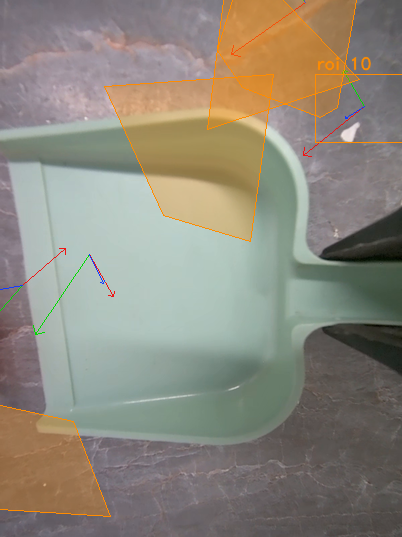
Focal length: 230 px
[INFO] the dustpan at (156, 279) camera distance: 12.0 centimetres
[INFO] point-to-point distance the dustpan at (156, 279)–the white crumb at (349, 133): 12.0 centimetres
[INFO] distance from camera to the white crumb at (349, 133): 12.2 centimetres
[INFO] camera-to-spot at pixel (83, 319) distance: 12.0 centimetres
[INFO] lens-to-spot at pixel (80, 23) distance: 11.3 centimetres
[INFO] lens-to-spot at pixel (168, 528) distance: 13.2 centimetres
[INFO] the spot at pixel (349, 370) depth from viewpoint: 13.1 centimetres
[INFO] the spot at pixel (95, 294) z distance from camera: 11.9 centimetres
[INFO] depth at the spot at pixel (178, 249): 11.9 centimetres
